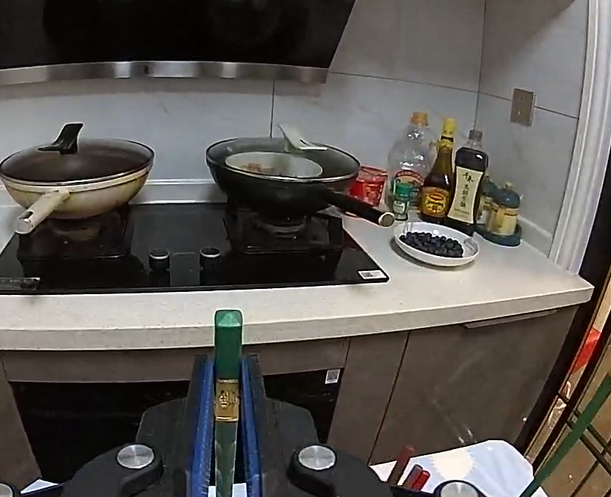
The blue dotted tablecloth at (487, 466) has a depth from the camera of 540 mm.
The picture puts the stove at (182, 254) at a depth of 870 mm.
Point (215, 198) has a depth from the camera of 1167 mm.
